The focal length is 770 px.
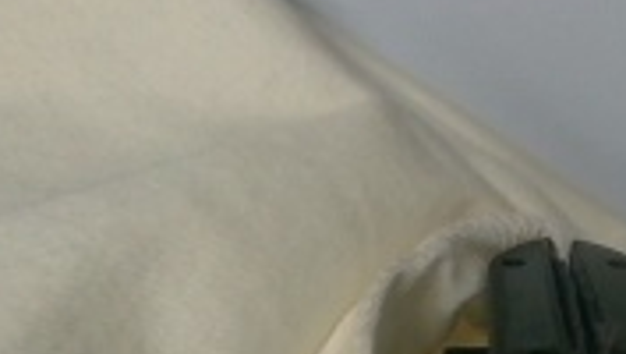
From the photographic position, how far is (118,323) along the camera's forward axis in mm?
102

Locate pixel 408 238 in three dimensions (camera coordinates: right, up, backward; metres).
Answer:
(0.013, -0.008, -0.103)

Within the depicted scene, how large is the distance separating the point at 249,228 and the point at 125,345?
2.1cm

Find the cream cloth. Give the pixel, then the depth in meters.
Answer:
(37, 323), 0.103 meters

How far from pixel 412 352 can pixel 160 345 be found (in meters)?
0.031

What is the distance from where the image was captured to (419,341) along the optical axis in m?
0.095

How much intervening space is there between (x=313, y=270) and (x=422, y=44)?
0.205 feet

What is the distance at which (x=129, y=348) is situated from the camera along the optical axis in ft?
0.329

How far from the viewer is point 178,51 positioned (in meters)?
0.148

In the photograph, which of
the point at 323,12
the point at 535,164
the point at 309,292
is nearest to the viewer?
the point at 309,292

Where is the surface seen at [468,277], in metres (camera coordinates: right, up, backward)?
(0.020, -0.013, -0.098)

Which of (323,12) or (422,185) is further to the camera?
(323,12)

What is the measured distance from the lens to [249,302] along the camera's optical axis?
10.0 centimetres

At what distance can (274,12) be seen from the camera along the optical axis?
5.73 inches

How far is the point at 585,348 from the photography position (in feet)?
0.258

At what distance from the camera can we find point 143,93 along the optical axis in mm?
145

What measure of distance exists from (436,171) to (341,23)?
5.3 centimetres

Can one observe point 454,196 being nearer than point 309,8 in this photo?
Yes
